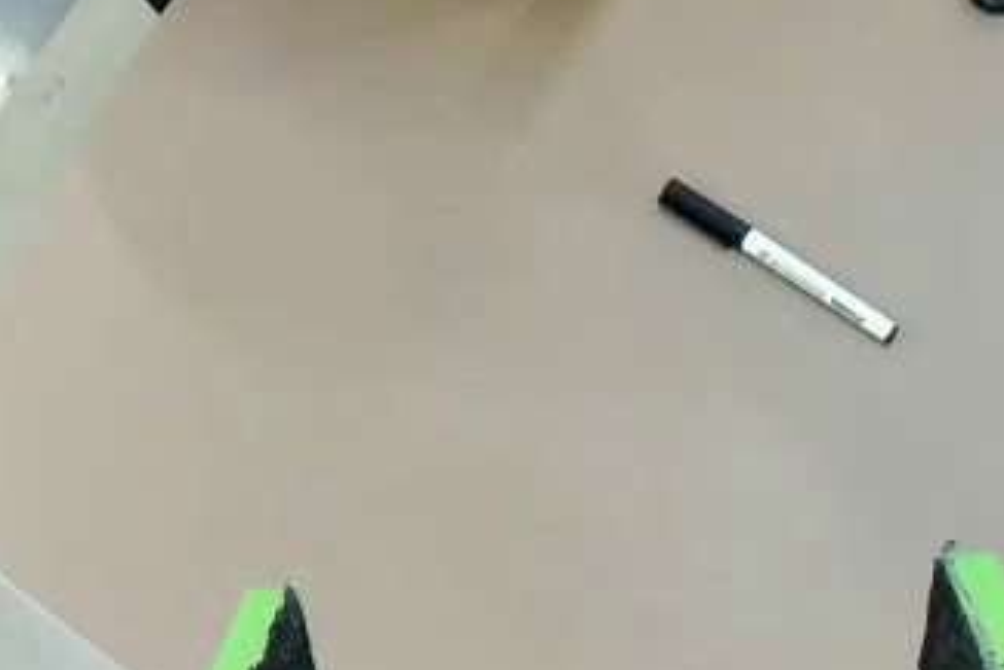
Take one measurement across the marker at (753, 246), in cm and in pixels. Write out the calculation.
True size ≈ 13.7 cm
Edge pixels: (663, 188), (894, 337)
Size in pixels = √((894 − 663)² + (337 − 188)²) = 275 px
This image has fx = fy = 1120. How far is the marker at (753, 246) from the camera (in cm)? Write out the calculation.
Distance from the camera = focal length × true size / size in pixels = 1120 × 13.7 / 275 = 55.8 cm
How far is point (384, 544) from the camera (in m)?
0.523
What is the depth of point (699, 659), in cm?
48.0
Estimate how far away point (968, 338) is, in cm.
51.7
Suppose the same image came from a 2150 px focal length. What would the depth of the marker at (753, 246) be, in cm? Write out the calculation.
Distance from the camera = focal length × true size / size in pixels = 2150 × 13.7 / 275 = 107.1 cm
